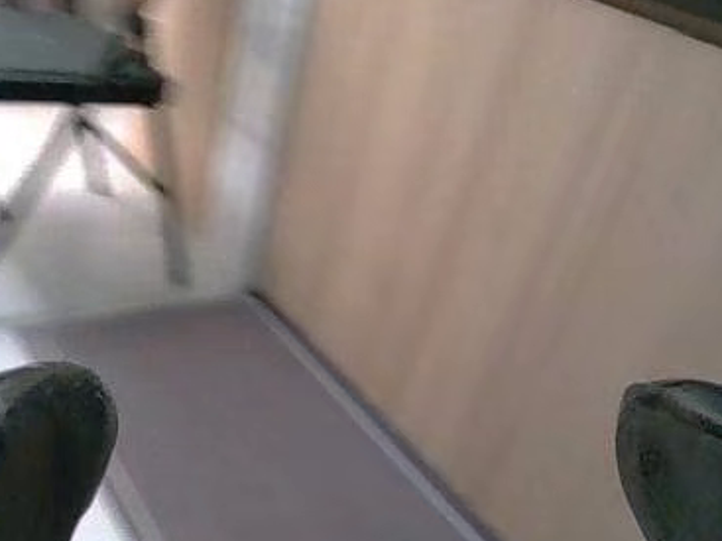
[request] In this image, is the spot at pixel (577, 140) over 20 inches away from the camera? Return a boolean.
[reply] true
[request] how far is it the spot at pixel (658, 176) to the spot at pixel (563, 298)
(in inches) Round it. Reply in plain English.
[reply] Looks like 7 inches.
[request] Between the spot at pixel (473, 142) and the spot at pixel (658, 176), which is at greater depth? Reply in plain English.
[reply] That's the spot at pixel (473, 142).
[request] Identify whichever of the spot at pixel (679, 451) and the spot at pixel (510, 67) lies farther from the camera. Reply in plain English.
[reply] The spot at pixel (510, 67), I'd say.
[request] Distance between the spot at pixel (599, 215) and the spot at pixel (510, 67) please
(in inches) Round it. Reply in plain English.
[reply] ~8 inches
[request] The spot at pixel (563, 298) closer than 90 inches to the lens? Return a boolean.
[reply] true
